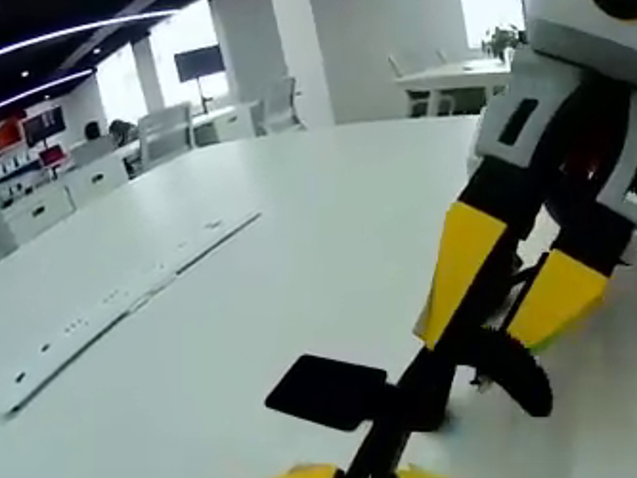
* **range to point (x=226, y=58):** 447.4 cm
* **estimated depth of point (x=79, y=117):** 645.3 cm
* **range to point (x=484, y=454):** 11.6 cm
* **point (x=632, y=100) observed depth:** 10.9 cm
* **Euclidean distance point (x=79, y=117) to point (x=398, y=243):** 807.4 cm
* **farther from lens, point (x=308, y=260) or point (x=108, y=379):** point (x=308, y=260)
